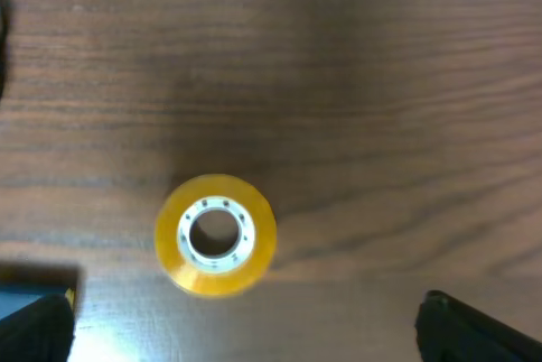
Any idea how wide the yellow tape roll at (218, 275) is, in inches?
2.1 in
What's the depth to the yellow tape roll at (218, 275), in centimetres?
16.4 cm
